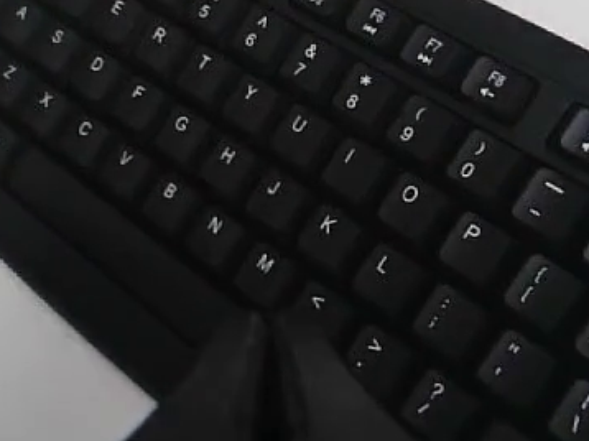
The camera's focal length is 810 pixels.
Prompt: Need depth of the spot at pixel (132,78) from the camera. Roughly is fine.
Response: 25 cm.

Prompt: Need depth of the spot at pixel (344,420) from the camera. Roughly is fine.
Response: 8 cm.

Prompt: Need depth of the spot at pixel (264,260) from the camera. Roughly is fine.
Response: 23 cm.

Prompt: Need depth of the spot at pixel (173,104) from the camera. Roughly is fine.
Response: 25 cm.

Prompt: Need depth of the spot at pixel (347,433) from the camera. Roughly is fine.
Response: 8 cm.

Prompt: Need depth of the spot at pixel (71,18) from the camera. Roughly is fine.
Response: 27 cm.

